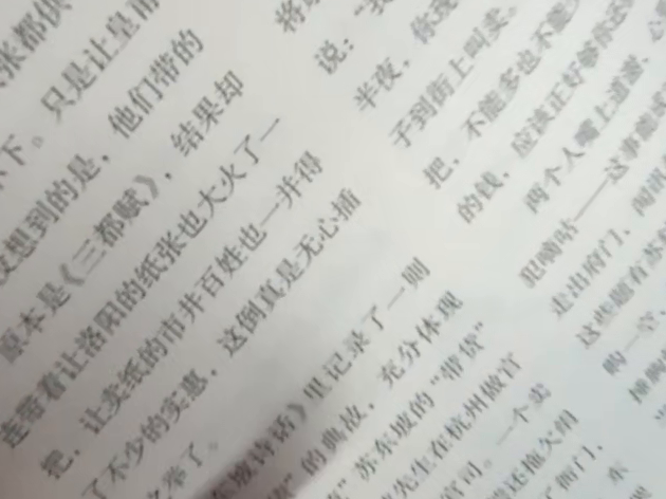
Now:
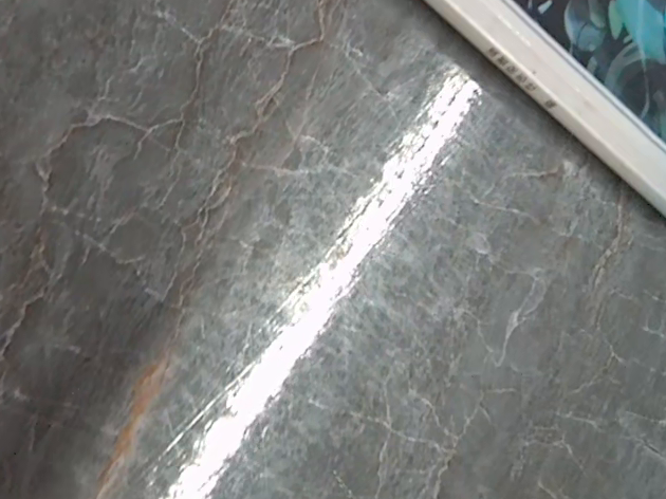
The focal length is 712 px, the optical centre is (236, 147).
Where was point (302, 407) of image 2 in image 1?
hidden
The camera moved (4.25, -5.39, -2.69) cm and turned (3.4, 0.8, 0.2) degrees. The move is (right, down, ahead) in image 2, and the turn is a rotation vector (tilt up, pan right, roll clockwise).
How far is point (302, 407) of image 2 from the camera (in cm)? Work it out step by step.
Same point in image 1: hidden, so can't triangulate
Depth by eye ≈ 17.2 cm
